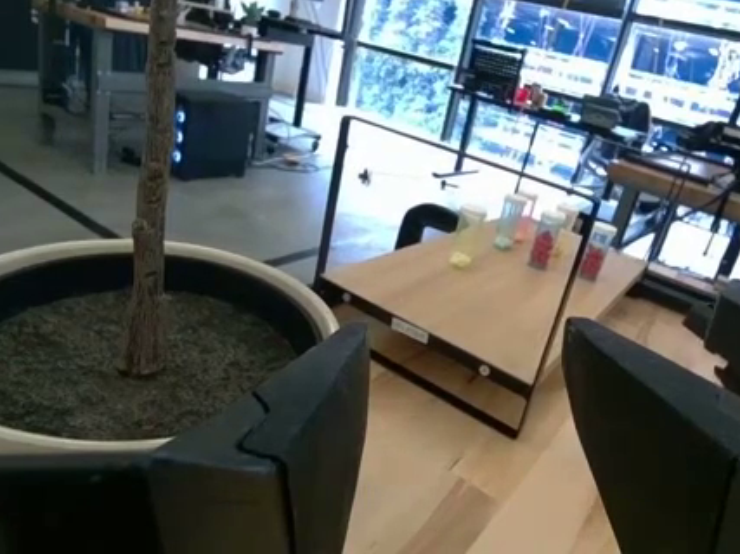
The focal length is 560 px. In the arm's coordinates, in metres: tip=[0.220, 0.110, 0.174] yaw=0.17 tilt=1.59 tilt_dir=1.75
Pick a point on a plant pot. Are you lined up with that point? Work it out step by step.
Plant pot: pixel (97, 348)
Where the gripper would land if lowered straight down: below the image
Offset right in the image ≈ -0.107 m
Offset up in the image ≈ 0.073 m
Image right, in the arm's axes = (cos(yaw), sin(yaw)) = (cos(0.17), sin(0.17)) = (0.986, 0.169)
Image up, in the arm's axes = (-sin(yaw), cos(yaw)) = (-0.169, 0.986)
Move = offset right · image right + offset up · image up = -0.107 · (0.986, 0.169) + 0.073 · (-0.169, 0.986) = (-0.118, 0.054) m
Goal = tip + move = (0.220, 0.110) + (-0.118, 0.054) = (0.102, 0.164) m
Distance to move = √((-0.118)² + 0.054²) = 0.130 m
Lined up (within 0.02 m)? 0.130 ≥ 0.02, so no
